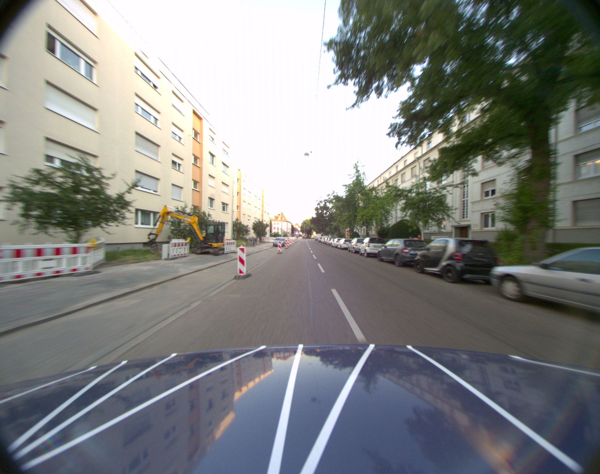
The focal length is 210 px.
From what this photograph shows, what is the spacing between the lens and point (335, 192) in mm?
57311

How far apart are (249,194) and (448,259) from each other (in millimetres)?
46154

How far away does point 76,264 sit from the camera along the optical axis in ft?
30.3

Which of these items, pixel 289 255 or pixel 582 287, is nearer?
pixel 582 287

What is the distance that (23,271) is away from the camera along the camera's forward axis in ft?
24.5

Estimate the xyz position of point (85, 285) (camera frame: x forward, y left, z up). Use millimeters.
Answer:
(6628, 6801, -1439)

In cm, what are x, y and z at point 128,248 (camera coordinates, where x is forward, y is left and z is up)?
(1475, 1212, -63)

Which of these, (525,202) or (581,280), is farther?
(525,202)

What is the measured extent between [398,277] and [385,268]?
2375 millimetres

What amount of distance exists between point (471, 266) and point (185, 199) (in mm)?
22513

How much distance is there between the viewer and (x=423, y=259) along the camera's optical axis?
853 cm

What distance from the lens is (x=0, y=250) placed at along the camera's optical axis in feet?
28.8

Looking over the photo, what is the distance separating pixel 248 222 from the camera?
4740 cm

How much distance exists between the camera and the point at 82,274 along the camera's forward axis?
24.0ft

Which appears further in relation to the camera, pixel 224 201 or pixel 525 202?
pixel 224 201

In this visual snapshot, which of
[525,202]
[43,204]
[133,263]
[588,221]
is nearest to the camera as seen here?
[43,204]

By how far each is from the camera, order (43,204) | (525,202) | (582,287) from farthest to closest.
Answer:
(525,202)
(43,204)
(582,287)

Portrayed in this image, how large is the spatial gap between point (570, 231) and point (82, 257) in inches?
1040

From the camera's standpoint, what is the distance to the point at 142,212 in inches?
652

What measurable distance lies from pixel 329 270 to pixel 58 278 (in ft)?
32.0

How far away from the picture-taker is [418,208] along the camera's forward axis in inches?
679

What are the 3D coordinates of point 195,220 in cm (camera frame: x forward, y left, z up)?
(1530, 771, 133)

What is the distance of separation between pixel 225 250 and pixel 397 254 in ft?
41.3
